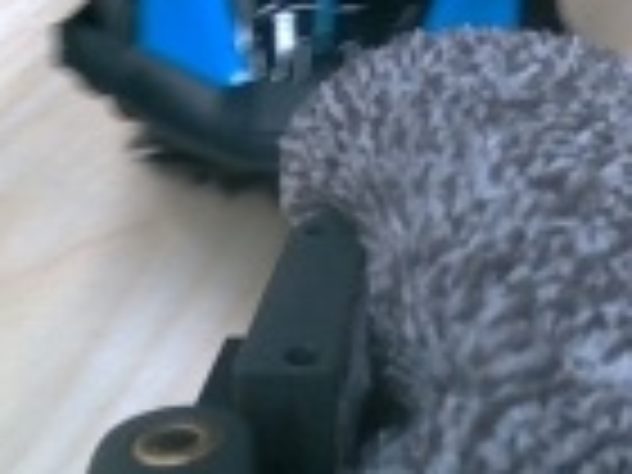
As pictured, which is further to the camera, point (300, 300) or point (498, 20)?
point (498, 20)

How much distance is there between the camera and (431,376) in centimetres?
7.0

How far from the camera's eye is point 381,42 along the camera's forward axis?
0.132 meters

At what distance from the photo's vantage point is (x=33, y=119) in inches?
6.51

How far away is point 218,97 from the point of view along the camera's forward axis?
5.05 inches

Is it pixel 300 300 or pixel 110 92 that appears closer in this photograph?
pixel 300 300

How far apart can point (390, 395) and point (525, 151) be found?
0.022 meters

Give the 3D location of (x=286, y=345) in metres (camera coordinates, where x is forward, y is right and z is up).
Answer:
(0.075, -0.002, -0.008)

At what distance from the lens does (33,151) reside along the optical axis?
0.163 metres

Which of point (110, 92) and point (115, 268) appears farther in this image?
point (115, 268)

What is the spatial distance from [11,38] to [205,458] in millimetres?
123

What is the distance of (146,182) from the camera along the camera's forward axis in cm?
15.9

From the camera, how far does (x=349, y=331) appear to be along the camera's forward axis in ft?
0.245

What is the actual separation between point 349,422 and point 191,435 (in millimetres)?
11

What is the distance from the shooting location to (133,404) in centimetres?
14.4

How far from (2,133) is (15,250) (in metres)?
0.022

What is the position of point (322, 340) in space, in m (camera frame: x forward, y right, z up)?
(0.074, 0.001, -0.008)

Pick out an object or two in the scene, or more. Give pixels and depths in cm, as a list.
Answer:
- grey knitted cloth (543, 471): 6.2 cm
